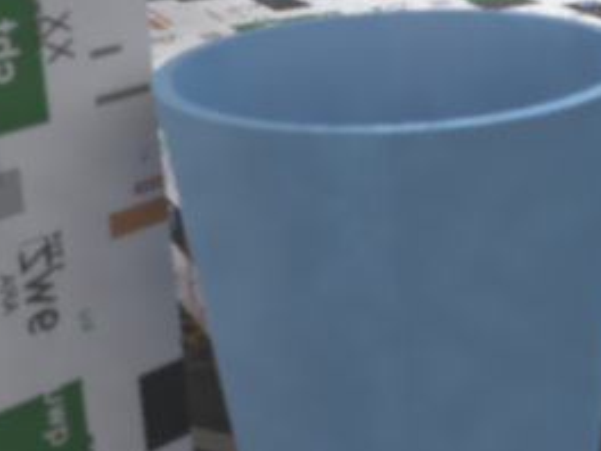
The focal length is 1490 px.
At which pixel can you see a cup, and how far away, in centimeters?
(410,304), 22.0 centimeters

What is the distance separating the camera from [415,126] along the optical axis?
20.9 cm

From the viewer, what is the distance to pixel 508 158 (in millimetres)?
212

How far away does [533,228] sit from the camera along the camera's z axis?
0.219m

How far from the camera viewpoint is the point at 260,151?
0.216 metres

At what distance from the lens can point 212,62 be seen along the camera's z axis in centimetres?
26.5
